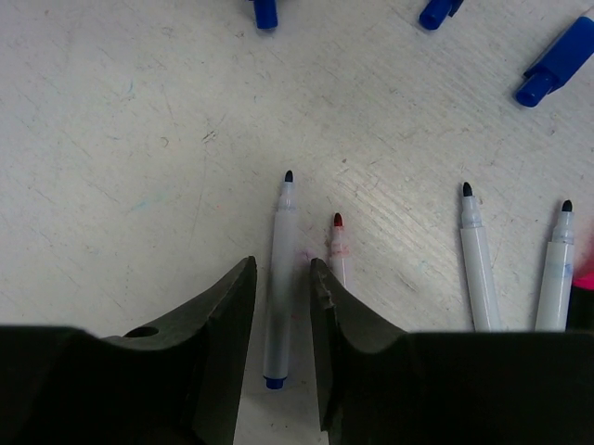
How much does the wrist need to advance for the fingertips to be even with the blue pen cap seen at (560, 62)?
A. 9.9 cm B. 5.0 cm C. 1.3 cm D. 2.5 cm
B. 5.0 cm

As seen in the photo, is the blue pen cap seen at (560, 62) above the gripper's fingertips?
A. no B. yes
B. yes

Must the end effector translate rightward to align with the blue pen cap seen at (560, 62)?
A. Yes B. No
A. Yes

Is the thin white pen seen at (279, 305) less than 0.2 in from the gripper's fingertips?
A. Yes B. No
B. No

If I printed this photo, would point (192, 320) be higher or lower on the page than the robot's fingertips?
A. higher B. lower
B. lower

